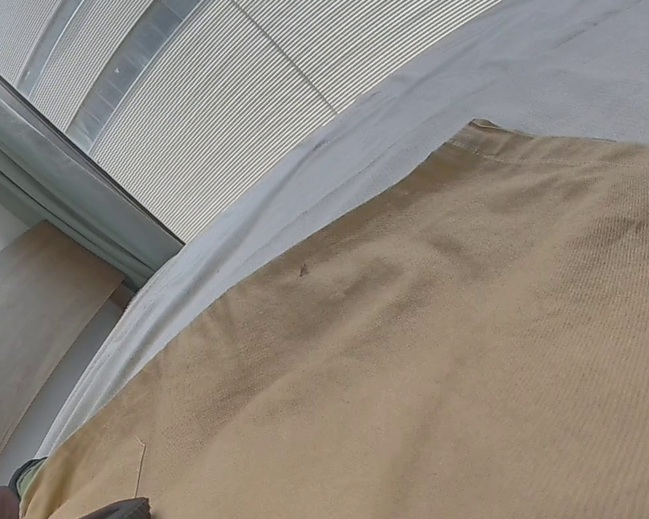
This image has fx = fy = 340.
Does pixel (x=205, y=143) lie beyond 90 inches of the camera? no
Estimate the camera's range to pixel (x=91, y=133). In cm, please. 104.3 centimeters
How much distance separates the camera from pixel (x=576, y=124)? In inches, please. 5.8 inches
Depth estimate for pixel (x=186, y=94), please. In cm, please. 99.1 centimeters
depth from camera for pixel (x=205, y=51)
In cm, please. 93.7 centimeters
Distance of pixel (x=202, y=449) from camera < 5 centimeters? no
